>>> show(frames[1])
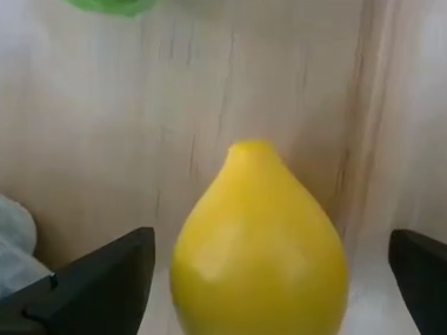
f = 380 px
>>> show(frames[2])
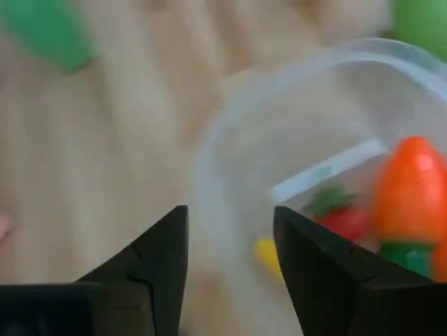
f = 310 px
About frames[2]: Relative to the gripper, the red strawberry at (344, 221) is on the right.
